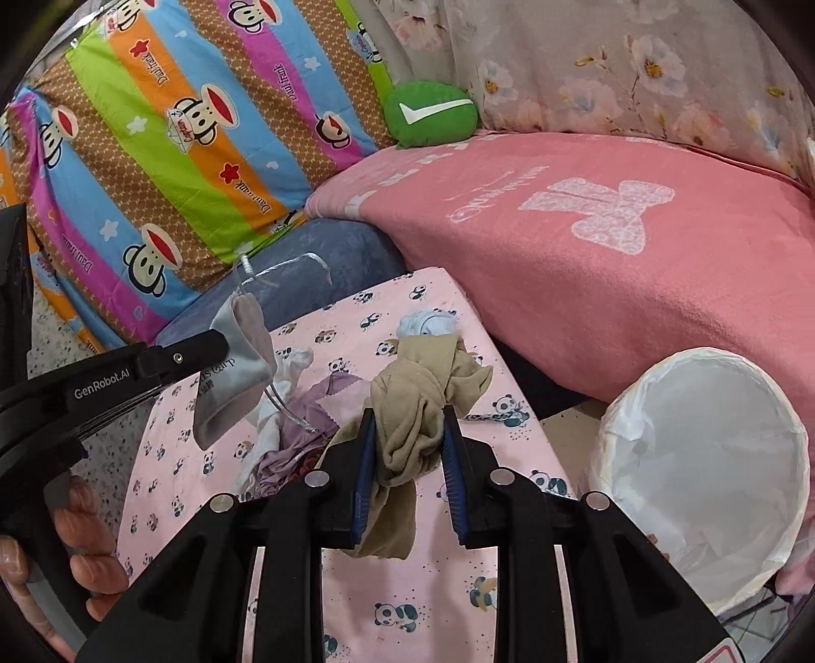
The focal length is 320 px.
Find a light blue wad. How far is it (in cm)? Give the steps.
Location: (428, 324)
Endpoints: (399, 325), (456, 320)
Span in the image = √((456 - 399)² + (325 - 320)²) = 57 px
Physical span ≈ 6.2 cm
Distance = focal length · physical span / span in the image = 320 · 6.2 / 57 = 34.8 cm
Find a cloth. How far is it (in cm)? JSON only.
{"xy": [408, 587], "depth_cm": 18.8}
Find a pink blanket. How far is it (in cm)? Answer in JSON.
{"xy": [637, 286], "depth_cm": 27.9}
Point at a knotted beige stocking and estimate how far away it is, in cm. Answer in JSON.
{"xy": [423, 403], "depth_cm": 11.5}
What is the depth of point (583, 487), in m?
0.215
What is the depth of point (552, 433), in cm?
46.5
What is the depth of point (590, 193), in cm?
41.9
